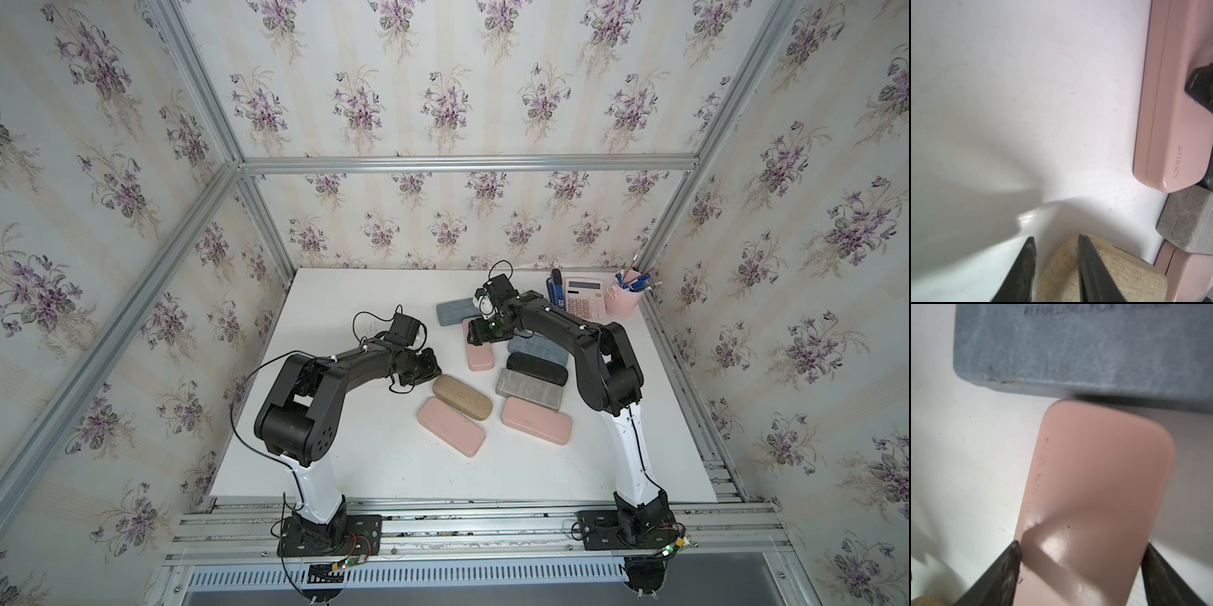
Relative to the hand, does the marbled blue-grey case @ [1121, 351] fall on the left or right? Format: JSON
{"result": "right"}
remaining gripper advance to the marbled blue-grey case @ [1121, 351] in m? Format: JSON
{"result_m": 0.019}
